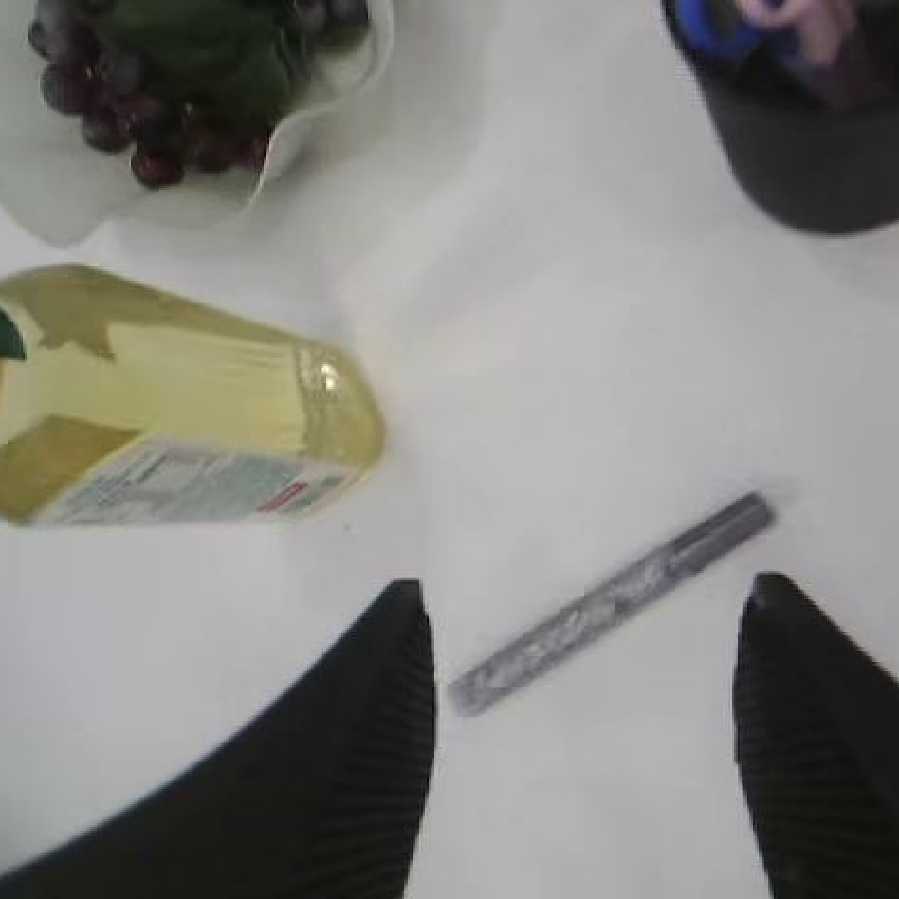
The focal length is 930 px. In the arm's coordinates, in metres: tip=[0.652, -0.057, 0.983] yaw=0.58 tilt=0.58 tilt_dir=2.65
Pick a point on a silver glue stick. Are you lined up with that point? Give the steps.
Silver glue stick: at (615, 602)
Going straight down, the gripper lands at: (740, 526)
Error right in the image ≈ -0.041 m
Error up in the image ≈ -0.026 m
Image right, in the arm's axes = (cos(yaw), sin(yaw)) = (cos(0.58), sin(0.58)) = (0.836, 0.548)
Image up, in the arm's axes = (-sin(yaw), cos(yaw)) = (-0.548, 0.836)
Move = error right × image right + error up × image up = -0.041 × (0.836, 0.548) + (-0.026) × (-0.548, 0.836) = (-0.020, -0.044) m
Target = tip + move = (0.652, -0.057) + (-0.020, -0.044) = (0.632, -0.101) m
Length of the move = √((-0.020)² + (-0.044)²) = 0.048 m
Lined up (within 0.02 m)? 0.048 ≥ 0.02, so no
